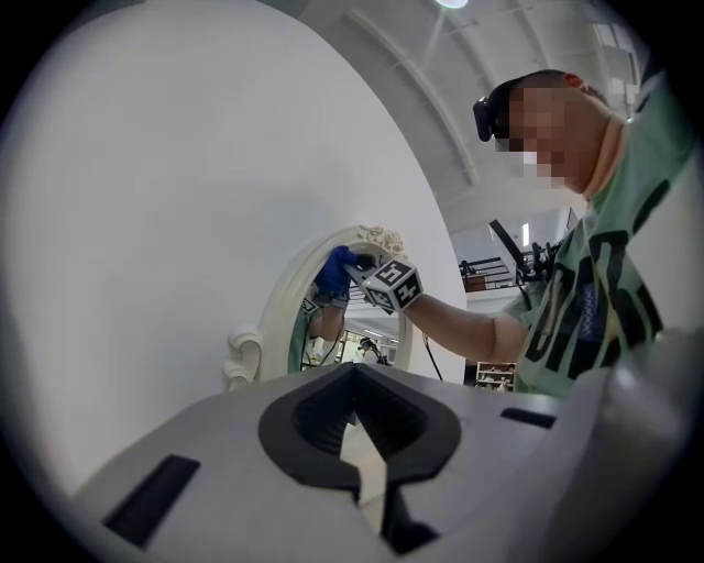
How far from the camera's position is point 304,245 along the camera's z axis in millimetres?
356

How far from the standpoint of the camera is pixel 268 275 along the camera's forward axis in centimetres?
29.6

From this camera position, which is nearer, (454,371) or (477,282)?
(454,371)

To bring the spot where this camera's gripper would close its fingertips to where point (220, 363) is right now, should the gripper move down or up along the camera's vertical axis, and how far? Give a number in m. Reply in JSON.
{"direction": "down", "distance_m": 0.081}

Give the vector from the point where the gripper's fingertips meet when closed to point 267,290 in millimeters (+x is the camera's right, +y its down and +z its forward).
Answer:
(-168, -37, 180)

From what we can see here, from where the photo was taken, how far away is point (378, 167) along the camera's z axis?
26.69 inches

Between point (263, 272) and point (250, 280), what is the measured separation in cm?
3.0

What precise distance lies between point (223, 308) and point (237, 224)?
0.502 ft

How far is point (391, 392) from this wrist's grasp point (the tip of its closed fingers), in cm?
3.9

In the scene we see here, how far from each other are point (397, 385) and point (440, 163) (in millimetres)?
5350

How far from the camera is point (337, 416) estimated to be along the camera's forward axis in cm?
8.4

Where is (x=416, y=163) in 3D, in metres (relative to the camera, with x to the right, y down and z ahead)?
(0.567, -1.074, 1.262)

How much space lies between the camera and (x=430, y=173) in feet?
12.95

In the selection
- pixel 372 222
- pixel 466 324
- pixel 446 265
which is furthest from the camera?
pixel 446 265

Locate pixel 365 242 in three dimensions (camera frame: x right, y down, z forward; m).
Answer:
(0.035, -0.113, 0.464)

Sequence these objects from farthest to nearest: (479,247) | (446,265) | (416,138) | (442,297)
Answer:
(479,247) → (416,138) → (446,265) → (442,297)

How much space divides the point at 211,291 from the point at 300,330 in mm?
189

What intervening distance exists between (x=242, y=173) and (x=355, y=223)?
0.33 m

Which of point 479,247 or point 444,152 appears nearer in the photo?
point 444,152

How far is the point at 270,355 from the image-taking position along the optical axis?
247mm

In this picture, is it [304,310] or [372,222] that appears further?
[372,222]

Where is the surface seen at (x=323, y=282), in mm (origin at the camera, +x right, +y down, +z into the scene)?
(-66, 0, 368)

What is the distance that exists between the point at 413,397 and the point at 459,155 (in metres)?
5.39

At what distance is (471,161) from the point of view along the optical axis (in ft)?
10.74

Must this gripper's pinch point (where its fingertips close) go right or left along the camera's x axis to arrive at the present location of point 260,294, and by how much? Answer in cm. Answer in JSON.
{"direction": "left", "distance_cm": 17.8}

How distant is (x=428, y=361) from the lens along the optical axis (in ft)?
2.32

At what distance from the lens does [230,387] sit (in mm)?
204
